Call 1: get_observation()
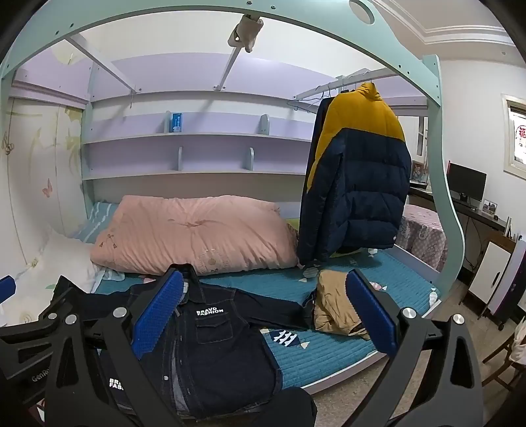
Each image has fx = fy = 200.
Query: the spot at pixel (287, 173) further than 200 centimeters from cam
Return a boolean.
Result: false
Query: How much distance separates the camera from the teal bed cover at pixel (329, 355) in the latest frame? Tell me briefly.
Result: That's 47.6 centimeters.
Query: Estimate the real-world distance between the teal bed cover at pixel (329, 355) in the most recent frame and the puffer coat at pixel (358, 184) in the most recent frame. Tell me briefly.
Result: It comes to 72.6 centimeters.
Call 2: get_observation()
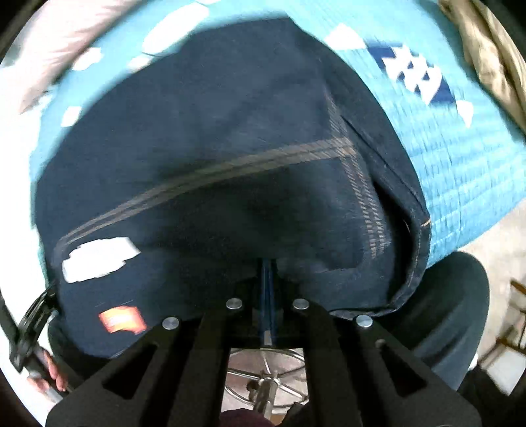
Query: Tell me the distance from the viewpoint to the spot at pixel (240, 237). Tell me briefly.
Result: The spot at pixel (240, 237) sits about 12.6 centimeters away.
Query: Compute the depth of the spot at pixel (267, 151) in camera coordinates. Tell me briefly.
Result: Around 11.7 centimeters.
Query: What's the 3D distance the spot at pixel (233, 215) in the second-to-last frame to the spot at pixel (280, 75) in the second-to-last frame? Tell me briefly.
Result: roughly 124.5 centimeters
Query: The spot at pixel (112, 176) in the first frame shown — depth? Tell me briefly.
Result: 109.5 centimeters or so.
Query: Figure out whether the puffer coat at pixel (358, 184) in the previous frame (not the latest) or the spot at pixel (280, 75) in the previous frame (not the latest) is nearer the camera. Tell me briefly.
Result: The puffer coat at pixel (358, 184) in the previous frame (not the latest), it seems.
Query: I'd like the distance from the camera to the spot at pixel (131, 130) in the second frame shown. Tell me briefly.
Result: It's 12.8 centimeters away.
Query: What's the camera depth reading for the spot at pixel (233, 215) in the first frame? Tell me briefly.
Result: I'd estimate 96.5 centimeters.
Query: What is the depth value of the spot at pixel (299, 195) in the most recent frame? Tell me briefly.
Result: Estimated at 11.8 centimeters.
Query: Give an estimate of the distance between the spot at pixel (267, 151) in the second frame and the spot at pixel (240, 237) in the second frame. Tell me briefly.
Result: Estimated: 5.6 centimeters.
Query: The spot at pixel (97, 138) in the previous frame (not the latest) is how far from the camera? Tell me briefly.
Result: 101.3 centimeters or so.
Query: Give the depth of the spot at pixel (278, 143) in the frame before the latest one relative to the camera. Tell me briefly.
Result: Roughly 145.2 centimeters from the viewpoint.
